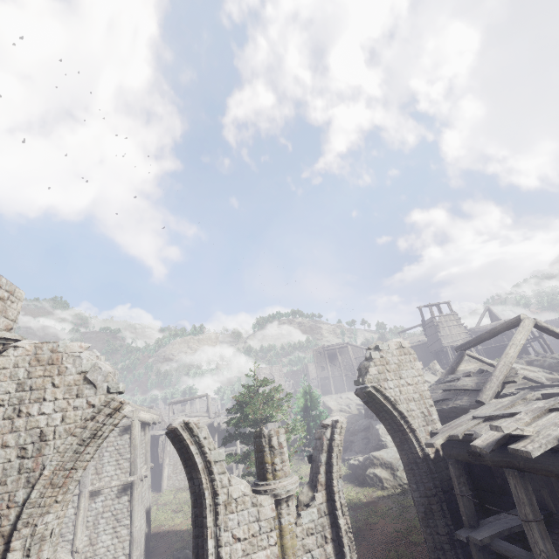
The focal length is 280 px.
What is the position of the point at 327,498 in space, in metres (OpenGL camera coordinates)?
(1.43, -6.48, -8.27)

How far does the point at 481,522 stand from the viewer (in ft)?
28.1

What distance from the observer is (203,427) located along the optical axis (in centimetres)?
786

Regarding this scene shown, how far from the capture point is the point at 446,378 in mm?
14500

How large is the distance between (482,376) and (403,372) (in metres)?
4.05

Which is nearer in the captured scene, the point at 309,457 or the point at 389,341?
the point at 309,457

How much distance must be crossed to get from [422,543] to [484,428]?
9.23 meters

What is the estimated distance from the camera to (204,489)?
7113 millimetres

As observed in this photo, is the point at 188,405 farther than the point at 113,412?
Yes

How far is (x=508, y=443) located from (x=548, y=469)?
797mm

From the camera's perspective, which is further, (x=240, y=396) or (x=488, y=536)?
(x=240, y=396)

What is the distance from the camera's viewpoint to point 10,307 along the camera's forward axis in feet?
26.1

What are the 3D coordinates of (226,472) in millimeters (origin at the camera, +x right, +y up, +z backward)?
(-1430, -5235, -7562)

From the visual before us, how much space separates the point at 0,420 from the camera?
6598mm

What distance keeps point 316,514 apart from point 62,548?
1445 cm

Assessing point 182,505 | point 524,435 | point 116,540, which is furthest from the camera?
point 182,505

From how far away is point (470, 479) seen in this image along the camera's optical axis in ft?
34.2

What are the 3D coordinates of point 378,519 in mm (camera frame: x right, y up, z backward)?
(5434, -13142, -15320)

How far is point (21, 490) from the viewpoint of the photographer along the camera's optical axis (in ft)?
20.4

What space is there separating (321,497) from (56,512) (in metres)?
6.67

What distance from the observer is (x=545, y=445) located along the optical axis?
5879mm

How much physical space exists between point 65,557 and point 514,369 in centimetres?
2219

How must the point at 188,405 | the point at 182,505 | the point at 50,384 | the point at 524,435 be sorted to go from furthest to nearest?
the point at 188,405 > the point at 182,505 > the point at 50,384 > the point at 524,435
